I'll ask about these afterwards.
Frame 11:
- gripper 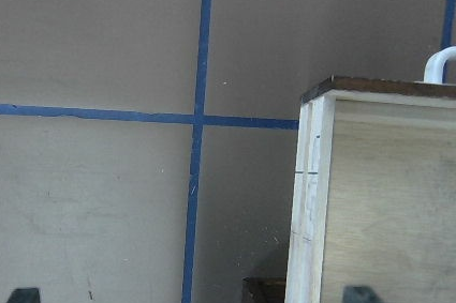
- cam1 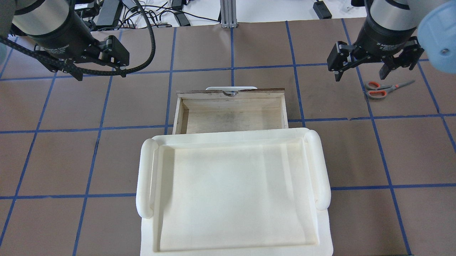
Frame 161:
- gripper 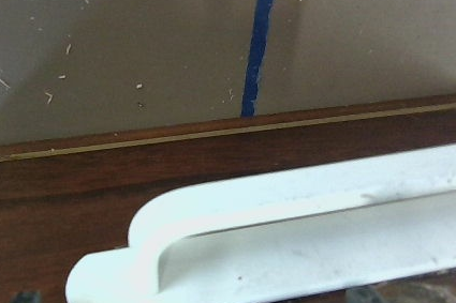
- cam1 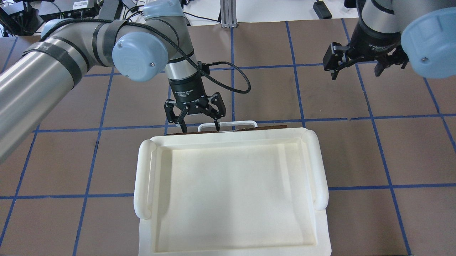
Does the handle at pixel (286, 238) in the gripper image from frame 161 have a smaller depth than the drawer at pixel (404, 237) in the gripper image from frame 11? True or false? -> true
